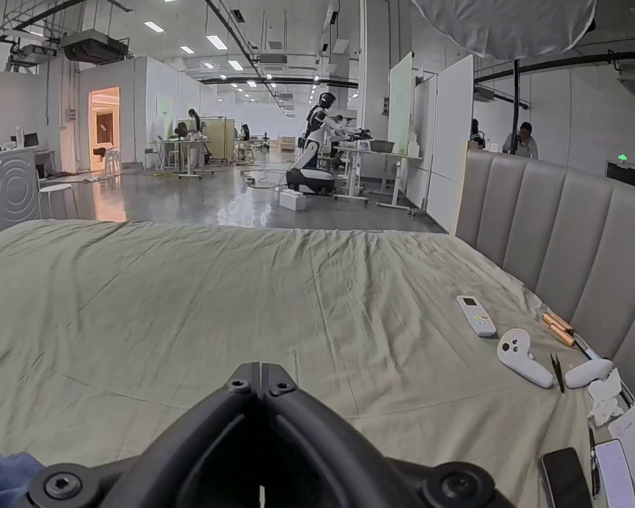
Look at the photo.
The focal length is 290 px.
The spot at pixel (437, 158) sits 309.9 cm from the camera.
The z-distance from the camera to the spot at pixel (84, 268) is 57.2 cm.
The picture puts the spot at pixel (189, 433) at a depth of 6.1 cm.
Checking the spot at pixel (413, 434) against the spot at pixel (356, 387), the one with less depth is the spot at pixel (413, 434).
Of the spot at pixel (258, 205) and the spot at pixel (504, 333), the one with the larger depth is the spot at pixel (258, 205).
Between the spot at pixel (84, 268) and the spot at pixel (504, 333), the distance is 99.8 cm.
